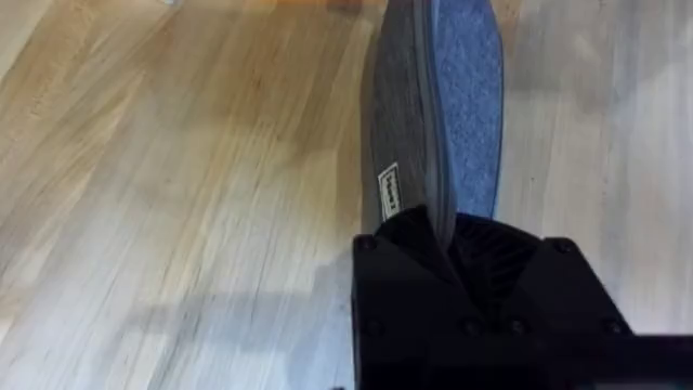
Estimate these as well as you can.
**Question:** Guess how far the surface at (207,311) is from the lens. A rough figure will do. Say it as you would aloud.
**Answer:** Twenty-six centimetres.

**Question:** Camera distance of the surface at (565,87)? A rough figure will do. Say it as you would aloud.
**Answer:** Thirty-four centimetres.

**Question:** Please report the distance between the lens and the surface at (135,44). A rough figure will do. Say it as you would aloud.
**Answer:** Thirty-one centimetres.

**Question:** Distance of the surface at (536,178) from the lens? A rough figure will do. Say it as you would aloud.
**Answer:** Thirty-one centimetres.

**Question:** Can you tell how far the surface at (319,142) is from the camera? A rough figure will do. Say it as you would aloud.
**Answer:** Thirty centimetres.

